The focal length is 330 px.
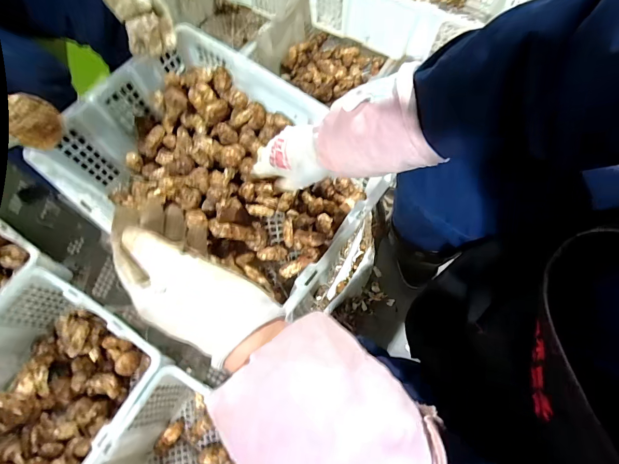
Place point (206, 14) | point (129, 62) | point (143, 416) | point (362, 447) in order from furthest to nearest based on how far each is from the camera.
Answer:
1. point (206, 14)
2. point (143, 416)
3. point (129, 62)
4. point (362, 447)

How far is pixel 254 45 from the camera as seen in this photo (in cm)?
91.2

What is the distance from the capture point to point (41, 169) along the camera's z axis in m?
0.489

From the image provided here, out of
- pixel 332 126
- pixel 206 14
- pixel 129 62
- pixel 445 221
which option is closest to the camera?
pixel 332 126

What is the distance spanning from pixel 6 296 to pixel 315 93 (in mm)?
878

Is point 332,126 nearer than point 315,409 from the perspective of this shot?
No

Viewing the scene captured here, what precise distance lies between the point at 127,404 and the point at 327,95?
0.896 m

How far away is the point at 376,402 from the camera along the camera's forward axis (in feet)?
0.682

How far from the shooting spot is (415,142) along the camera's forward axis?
1.120 ft

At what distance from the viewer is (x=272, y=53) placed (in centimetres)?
105.3

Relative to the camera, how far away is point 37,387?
2.295 feet

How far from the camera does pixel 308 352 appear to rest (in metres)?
0.215

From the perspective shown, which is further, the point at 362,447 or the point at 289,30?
the point at 289,30

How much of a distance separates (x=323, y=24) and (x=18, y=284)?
0.959m

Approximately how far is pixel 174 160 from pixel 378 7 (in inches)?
23.41

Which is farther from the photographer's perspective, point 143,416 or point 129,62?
point 143,416

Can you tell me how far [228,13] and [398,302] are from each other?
3.747ft

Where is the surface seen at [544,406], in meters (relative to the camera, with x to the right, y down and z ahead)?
(0.137, 0.102, 0.193)

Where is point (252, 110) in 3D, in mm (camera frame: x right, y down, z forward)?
(-103, -220, 594)

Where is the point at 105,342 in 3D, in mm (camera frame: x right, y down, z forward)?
(-476, 257, 770)

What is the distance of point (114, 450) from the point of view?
56.3cm

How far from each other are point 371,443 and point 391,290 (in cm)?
66.4

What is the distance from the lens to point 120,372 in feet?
2.389
